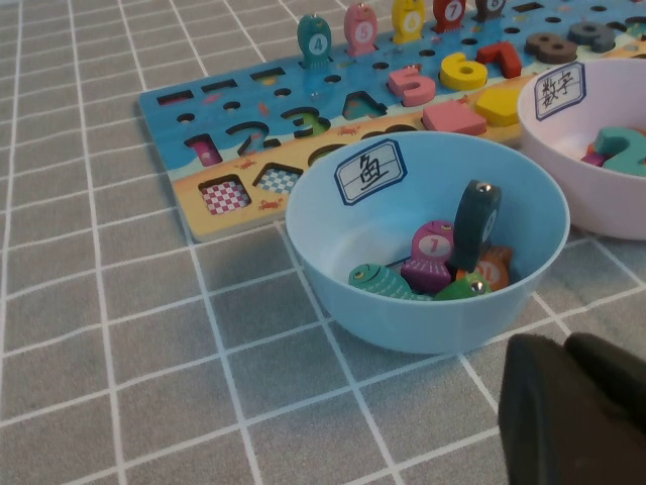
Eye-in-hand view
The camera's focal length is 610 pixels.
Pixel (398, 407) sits 252mm from the camera.
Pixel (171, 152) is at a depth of 407mm.
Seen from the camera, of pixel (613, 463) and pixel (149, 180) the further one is pixel (149, 180).
